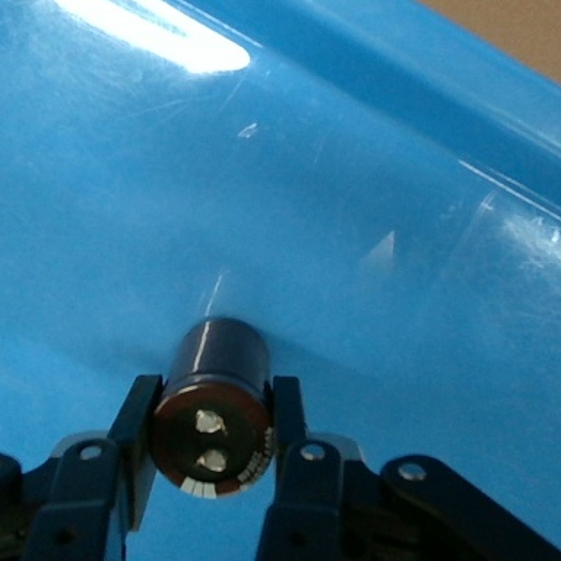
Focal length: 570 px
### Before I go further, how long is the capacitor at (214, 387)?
5.0 cm

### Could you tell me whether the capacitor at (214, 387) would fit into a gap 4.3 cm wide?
yes

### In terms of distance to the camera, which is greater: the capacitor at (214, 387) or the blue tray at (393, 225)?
the blue tray

